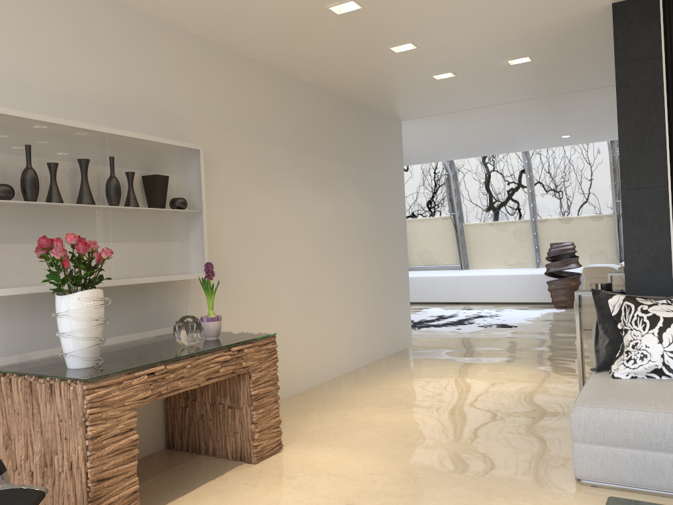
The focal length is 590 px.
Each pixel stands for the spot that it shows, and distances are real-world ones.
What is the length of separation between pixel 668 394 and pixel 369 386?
111 inches

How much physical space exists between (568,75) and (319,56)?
262 cm

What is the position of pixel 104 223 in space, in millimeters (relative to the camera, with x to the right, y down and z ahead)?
(-1328, -167, 3365)

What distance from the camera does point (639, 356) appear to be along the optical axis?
3.30 meters

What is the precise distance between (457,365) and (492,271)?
6558 millimetres

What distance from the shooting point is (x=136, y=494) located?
8.97 feet

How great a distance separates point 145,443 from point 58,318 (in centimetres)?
135

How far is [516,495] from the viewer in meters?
2.92

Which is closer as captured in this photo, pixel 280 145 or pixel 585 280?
pixel 280 145

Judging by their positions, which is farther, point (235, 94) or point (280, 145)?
point (280, 145)

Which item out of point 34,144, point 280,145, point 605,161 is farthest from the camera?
point 605,161

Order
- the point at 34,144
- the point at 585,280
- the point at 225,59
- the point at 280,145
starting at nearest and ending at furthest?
the point at 34,144, the point at 225,59, the point at 280,145, the point at 585,280

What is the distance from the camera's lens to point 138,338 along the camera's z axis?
375 cm

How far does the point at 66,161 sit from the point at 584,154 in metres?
10.2

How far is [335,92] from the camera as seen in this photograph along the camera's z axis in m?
6.07

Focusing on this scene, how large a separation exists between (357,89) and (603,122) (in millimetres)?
4212

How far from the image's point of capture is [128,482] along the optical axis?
2703mm

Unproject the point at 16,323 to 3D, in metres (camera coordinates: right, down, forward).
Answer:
(-1.67, 0.37, 3.07)

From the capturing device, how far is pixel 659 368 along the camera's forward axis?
3.24 m

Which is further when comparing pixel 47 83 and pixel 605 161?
pixel 605 161

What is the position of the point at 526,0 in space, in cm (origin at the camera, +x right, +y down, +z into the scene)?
(129, -172, 399)

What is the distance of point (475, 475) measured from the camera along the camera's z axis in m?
3.19

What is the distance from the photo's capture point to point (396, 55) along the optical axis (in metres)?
5.00
